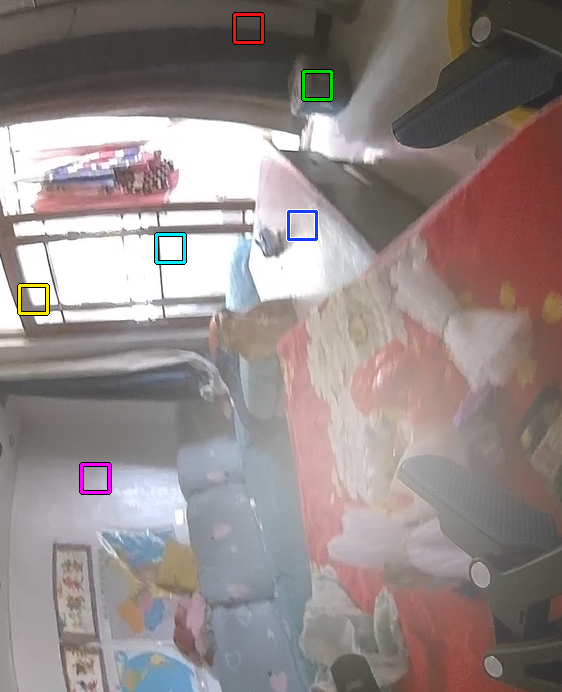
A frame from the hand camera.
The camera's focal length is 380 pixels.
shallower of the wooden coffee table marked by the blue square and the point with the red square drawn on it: the wooden coffee table marked by the blue square
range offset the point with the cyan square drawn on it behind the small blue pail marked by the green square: 1.18 metres
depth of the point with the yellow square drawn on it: 2.55 metres
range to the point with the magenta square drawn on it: 3.06 metres
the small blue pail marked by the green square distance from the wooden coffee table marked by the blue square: 0.88 metres
